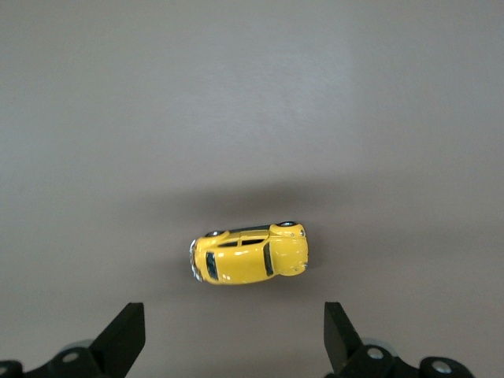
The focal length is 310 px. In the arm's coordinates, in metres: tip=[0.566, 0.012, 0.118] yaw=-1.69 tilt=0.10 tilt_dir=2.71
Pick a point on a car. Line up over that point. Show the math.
Car: pixel (248, 253)
Where the gripper would land: (246, 239)
Offset right in the picture: about 0.002 m
Offset up in the picture: about -0.009 m
Picture right, in the arm's axes = (cos(yaw), sin(yaw)) = (cos(-1.69), sin(-1.69)) = (-0.119, -0.993)
Picture up, in the arm's axes = (-sin(yaw), cos(yaw)) = (0.993, -0.119)
Move = offset right * picture right + offset up * picture up = 0.002 * (-0.119, -0.993) + (-0.009) * (0.993, -0.119) = (-0.009, -0.001) m
New position = tip + move = (0.566, 0.012) + (-0.009, -0.001) = (0.557, 0.011) m
Distance to move = sqrt((-0.009)^2 + (-0.001)^2) = 0.009 m
Lined up before moving (within 0.02 m)? 0.009 < 0.02, so yes
